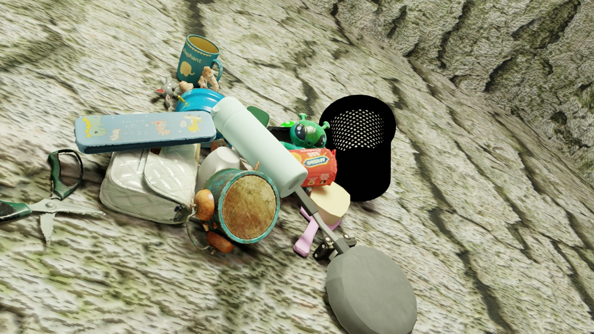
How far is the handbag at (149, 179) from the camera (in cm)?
69.4
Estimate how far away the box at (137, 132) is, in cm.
66.3
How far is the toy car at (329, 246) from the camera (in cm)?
78.6
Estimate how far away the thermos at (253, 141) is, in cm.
74.7
